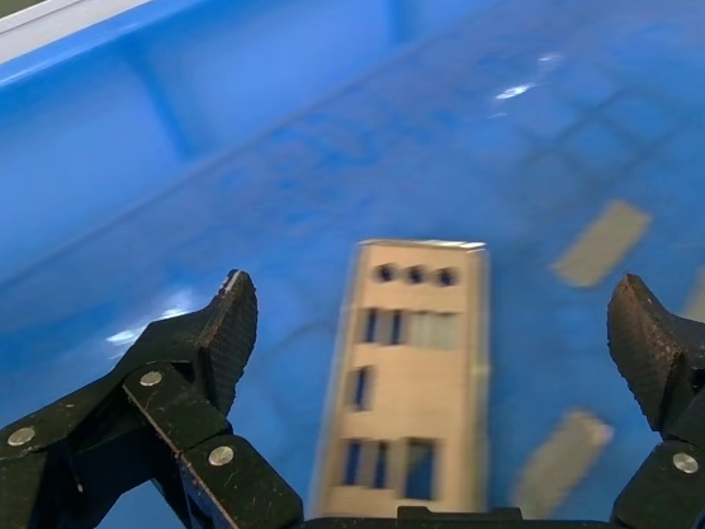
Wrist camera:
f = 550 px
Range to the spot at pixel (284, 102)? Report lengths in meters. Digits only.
0.255
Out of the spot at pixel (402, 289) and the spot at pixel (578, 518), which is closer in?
spot at pixel (578, 518)
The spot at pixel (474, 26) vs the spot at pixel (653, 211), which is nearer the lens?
spot at pixel (653, 211)
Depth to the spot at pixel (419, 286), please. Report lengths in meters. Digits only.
0.189
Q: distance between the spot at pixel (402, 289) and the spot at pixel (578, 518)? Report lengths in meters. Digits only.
0.087
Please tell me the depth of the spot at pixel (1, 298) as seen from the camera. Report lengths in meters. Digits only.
0.218
